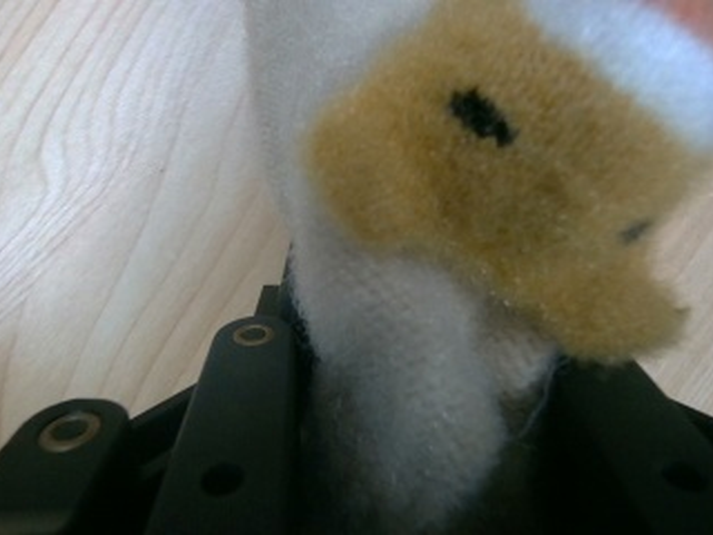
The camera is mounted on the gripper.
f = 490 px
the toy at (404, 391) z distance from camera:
6.4 centimeters
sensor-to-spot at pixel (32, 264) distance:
15.2 centimeters
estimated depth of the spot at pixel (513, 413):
6.7 centimeters
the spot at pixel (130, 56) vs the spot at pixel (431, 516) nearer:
the spot at pixel (431, 516)
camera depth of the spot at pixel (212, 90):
15.9 centimeters
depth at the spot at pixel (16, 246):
15.2 centimeters
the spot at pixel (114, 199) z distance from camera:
15.5 centimeters
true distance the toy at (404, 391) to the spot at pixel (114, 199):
13.0 centimeters
